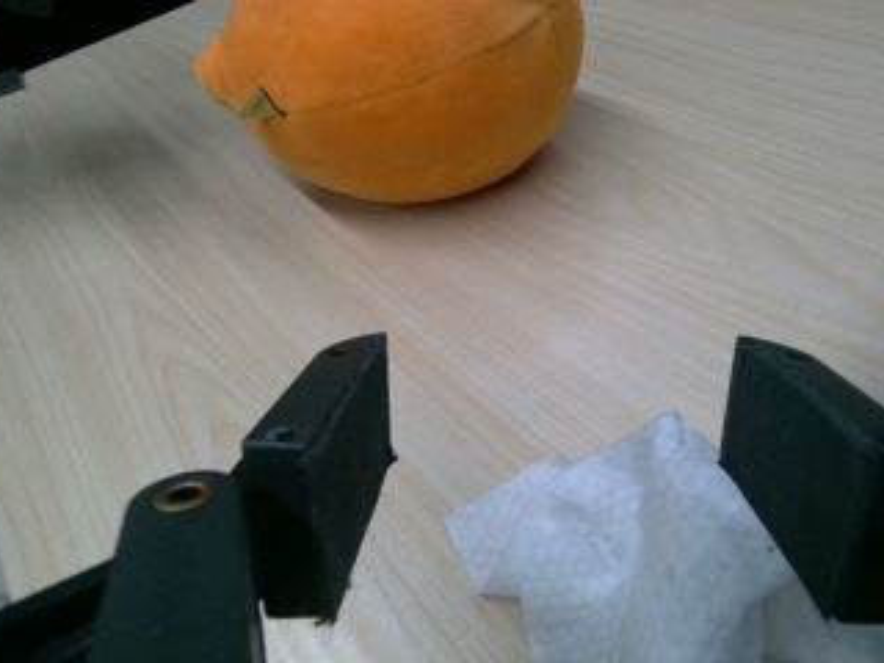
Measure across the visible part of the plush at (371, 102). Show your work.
Actual size ≈ 13.6 cm
Edges: (219, 102), (567, 102)
Size in the image = 567 - 219 = 348 px
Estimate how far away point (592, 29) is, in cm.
35.2
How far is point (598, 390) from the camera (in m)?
0.182
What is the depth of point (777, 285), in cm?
19.9
